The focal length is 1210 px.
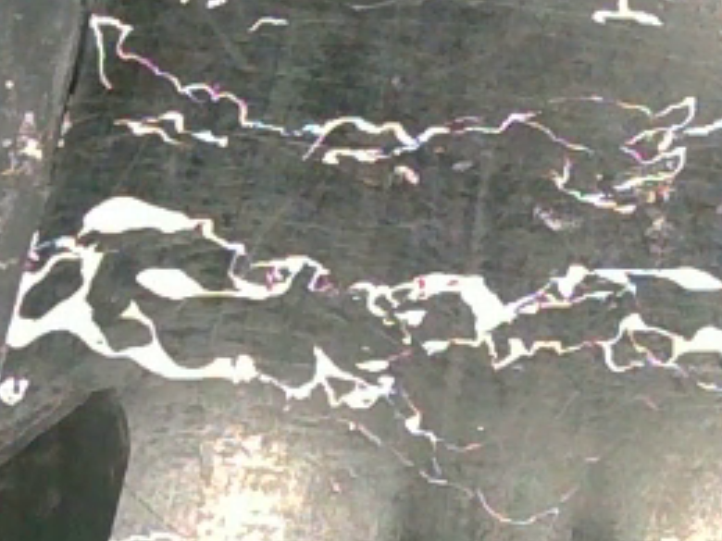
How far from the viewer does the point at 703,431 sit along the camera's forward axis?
260 mm

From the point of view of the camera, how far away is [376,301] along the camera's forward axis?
27.8cm

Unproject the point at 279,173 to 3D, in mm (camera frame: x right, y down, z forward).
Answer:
(-19, -23, 290)

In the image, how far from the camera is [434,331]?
0.900 ft

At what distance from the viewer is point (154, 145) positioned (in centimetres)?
29.6

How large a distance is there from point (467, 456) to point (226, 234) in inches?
3.03

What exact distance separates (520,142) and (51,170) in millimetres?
116

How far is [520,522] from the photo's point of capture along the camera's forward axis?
260 millimetres

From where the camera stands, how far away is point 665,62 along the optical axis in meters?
0.286

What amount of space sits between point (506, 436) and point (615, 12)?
10.8 centimetres

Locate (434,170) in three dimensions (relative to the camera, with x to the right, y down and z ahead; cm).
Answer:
(1.8, -2.4, 28.5)

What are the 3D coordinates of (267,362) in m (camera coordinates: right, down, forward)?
(-0.020, 0.021, 0.277)

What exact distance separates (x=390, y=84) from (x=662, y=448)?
108 millimetres

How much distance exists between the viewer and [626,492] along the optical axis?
0.259 metres

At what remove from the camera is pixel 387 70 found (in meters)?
0.294

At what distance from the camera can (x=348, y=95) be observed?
0.293 meters
